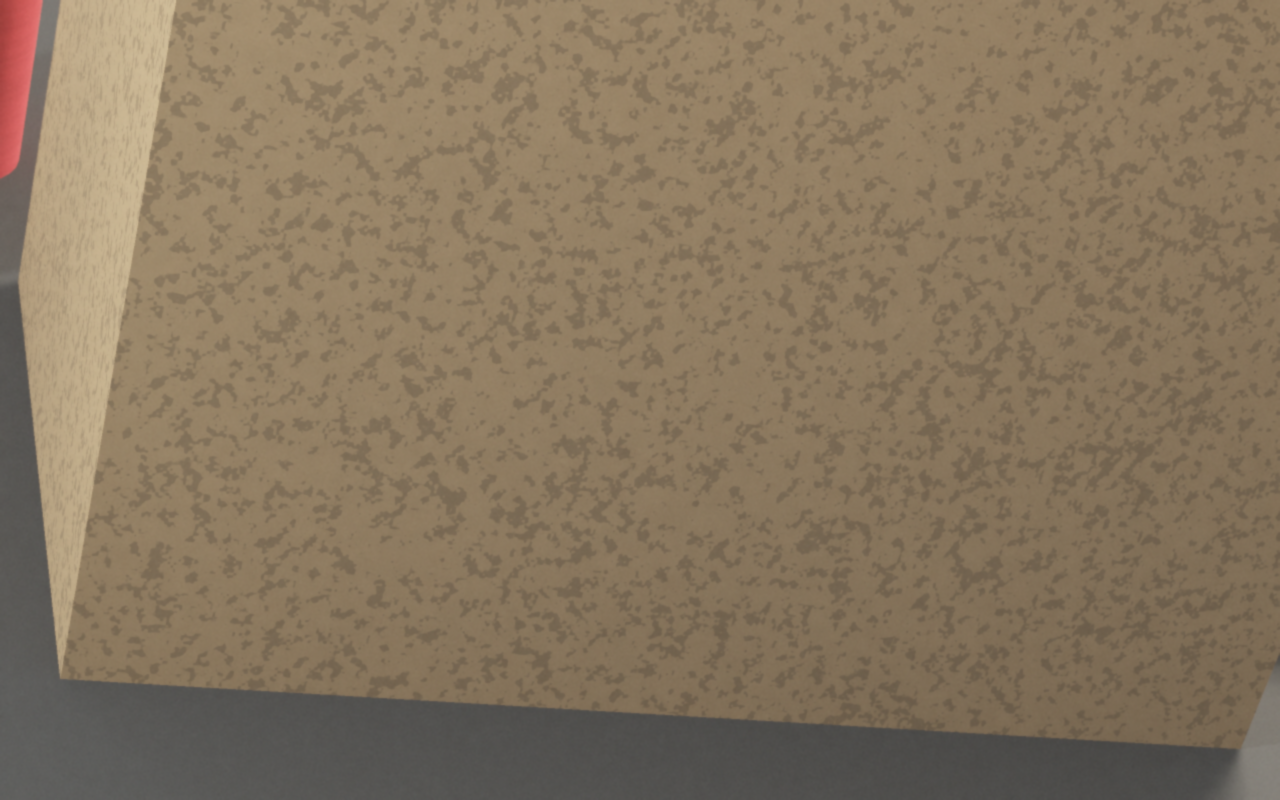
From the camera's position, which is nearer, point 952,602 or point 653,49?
point 653,49

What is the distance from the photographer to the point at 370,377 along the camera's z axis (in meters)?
0.567

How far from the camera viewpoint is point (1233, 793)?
2.170ft

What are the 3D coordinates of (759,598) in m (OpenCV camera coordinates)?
(0.028, 0.046, 0.621)

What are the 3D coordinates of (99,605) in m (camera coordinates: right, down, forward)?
(-0.118, 0.045, 0.578)

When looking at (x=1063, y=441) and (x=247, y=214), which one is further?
(x=1063, y=441)

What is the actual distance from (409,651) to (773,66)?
15.8 cm

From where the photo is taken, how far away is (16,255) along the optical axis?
0.768 m

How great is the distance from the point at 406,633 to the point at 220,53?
14.7cm

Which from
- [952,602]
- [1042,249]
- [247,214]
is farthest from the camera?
[952,602]

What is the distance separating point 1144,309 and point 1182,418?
33 mm

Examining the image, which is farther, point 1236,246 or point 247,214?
point 1236,246

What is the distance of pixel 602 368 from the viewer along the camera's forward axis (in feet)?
1.905

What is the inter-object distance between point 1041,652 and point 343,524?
180 millimetres

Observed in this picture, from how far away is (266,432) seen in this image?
1.863 feet

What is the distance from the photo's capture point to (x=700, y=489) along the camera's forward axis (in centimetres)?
60.2

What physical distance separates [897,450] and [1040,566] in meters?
0.054

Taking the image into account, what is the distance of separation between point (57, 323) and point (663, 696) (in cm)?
17.6

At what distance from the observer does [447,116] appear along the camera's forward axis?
1.781ft

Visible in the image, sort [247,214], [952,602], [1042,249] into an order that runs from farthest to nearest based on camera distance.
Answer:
[952,602], [1042,249], [247,214]

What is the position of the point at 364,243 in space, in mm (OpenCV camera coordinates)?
(-57, -33, 552)

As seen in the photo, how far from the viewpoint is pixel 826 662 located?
0.635 meters

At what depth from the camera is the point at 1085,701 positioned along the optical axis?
661mm
